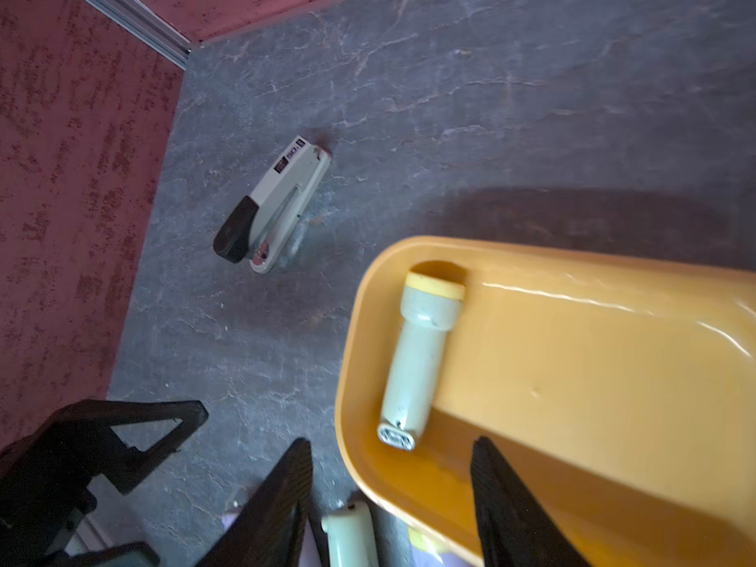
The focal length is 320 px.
(1) From the camera's view, to which side is the gripper displaced from the stapler, left or right?
Solution: right
(2) In the picture, is moving to the stapler from the centre a move towards or away from the left edge?
Solution: towards
(3) If the camera panned right, would the orange tray located at column 652, row 382's distance from the centre of the view grow?
Solution: no
